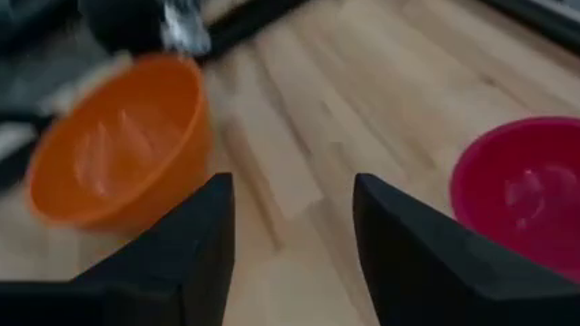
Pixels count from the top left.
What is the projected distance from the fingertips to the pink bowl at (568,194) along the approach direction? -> about 0.170 meters
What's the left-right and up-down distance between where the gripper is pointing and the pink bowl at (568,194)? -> right by 0.212 meters; down by 0.102 meters
